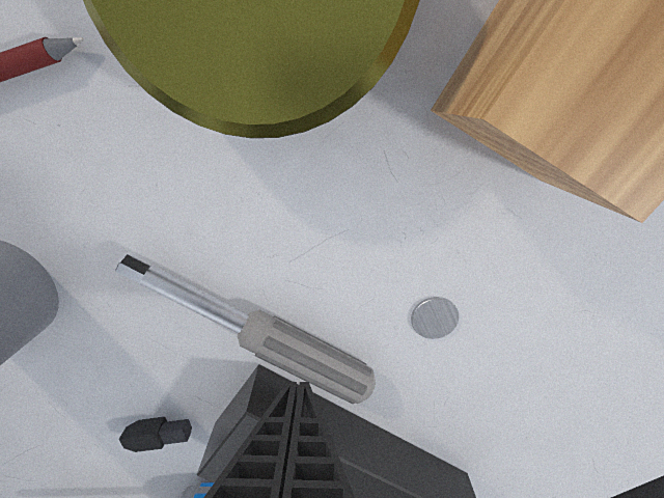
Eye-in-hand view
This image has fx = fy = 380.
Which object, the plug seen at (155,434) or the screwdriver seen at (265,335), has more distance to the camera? The plug
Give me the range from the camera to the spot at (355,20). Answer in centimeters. 9.0 cm
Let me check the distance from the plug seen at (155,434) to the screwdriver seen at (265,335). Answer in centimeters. 8.0 cm
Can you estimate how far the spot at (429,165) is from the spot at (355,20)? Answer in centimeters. 6.2 cm
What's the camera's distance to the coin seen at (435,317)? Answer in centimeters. 16.1 cm
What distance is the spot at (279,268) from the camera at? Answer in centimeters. 15.4 cm
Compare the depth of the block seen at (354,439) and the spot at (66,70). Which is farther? The block seen at (354,439)
